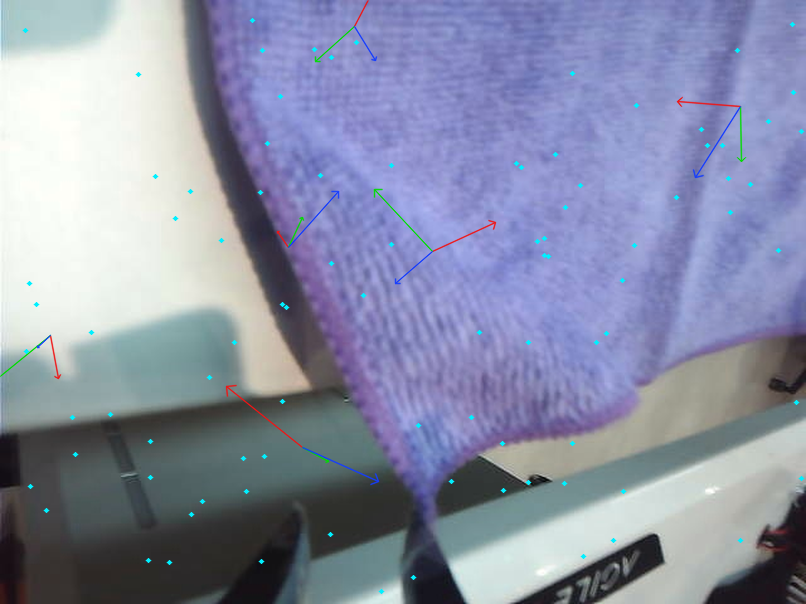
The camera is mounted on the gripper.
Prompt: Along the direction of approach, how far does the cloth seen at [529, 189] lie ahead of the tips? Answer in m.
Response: 0.063 m

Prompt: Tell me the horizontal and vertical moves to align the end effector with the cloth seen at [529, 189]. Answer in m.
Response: right by 0.035 m, up by 0.039 m

